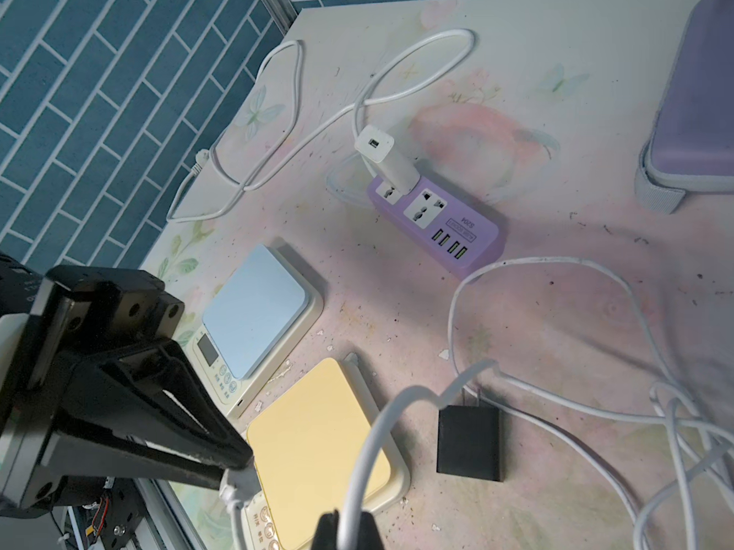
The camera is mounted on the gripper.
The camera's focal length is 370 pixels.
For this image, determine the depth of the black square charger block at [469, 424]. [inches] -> It's 11.5 in away.
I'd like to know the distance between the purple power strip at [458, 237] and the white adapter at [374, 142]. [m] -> My estimate is 0.118 m.
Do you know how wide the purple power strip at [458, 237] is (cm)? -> Around 5.6 cm, I'd say.
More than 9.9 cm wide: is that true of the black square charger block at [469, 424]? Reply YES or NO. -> NO
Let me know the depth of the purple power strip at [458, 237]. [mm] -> Estimated at 350 mm.
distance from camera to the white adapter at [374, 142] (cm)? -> That's 36.0 cm.
